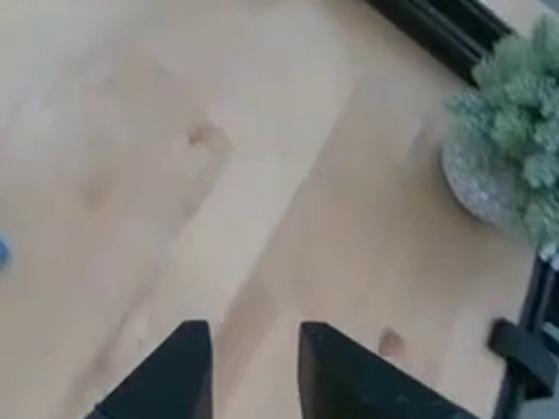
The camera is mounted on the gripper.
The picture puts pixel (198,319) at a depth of fifteen inches.
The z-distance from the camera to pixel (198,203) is sixteen inches.
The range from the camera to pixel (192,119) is seventeen inches.
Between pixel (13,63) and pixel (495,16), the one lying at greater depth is pixel (495,16).
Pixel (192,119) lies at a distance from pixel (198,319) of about five inches.
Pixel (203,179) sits seventeen inches from the camera.
